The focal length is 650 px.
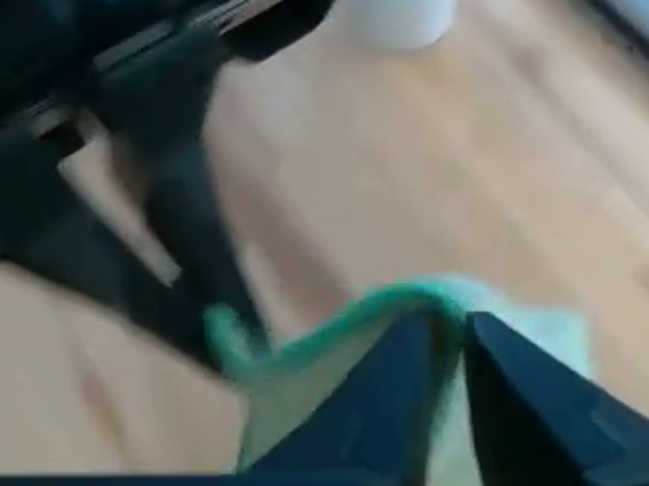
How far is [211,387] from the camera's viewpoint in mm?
452

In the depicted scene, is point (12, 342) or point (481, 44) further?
point (481, 44)

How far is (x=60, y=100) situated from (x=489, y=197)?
0.392 metres

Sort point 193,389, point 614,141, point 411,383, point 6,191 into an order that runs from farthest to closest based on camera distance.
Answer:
point 614,141 > point 193,389 > point 6,191 > point 411,383

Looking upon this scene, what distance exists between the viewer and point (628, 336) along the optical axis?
17.31 inches

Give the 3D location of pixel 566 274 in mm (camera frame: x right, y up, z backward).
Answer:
(178, -23, -463)

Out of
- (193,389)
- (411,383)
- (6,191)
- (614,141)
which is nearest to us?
(411,383)

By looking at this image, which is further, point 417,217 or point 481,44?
point 481,44

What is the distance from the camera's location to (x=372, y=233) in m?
0.491

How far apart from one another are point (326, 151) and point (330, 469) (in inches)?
18.76

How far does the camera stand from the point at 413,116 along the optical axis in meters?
0.534

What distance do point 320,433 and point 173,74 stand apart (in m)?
0.112

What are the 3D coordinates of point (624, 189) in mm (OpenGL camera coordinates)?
(236, 42, -488)

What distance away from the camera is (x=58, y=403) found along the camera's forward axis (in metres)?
0.457

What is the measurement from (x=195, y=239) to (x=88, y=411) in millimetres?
329

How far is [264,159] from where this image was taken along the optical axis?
528 mm

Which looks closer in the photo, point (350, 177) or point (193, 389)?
point (193, 389)

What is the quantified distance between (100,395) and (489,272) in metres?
0.284

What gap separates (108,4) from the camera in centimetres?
14.8

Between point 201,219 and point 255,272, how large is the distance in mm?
317

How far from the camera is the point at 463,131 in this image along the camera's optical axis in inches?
20.60

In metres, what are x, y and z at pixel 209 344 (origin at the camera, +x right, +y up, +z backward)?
(-0.030, -0.027, -0.179)

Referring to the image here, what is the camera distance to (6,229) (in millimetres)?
151
